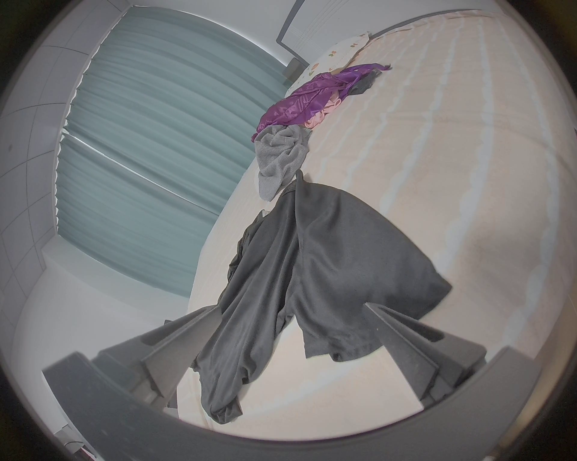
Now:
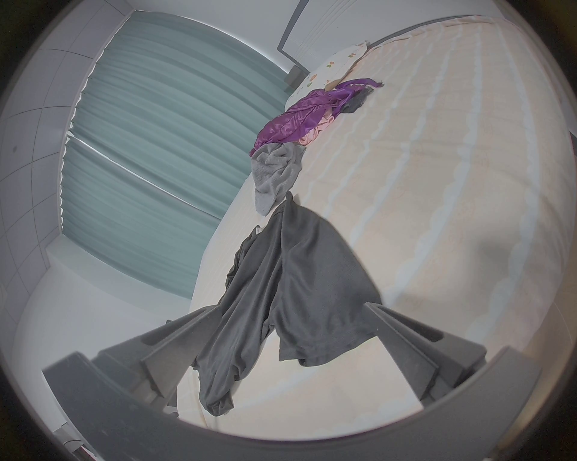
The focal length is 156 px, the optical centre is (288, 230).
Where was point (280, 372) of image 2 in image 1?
[304, 372]
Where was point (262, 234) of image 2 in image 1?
[270, 216]
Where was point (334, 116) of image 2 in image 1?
[341, 99]
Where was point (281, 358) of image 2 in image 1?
[308, 355]
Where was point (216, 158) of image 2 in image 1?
[214, 152]
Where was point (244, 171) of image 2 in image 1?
[243, 165]
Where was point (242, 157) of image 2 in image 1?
[240, 151]
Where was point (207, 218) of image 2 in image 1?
[204, 214]
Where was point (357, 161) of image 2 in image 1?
[375, 133]
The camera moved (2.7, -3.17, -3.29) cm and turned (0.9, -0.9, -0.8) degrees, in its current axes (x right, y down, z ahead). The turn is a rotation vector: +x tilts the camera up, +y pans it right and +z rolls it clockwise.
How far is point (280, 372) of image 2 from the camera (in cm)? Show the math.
In image 1: (304, 372)
Lens distortion: too large to triangulate
Depth by eye: about 16.4 cm
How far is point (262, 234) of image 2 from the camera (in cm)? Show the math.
In image 1: (270, 216)
Lens distortion: small
With the camera's turn undone = (270, 216) rotated by (-0.9, 0.9, 0.8) degrees = (273, 218)
Parallax in y = 218 - 234 = -16 px
Pixels from centre = 218 - 230 = -12 px
Depth = (focal length * move down - pixels from centre * move ahead) / parallax = (156 * (-3.17) - (-12) * (-3.29)) / (-16) = (-494.52 - 39.48) / (-16) = -534 / (-16) = 33.4 cm
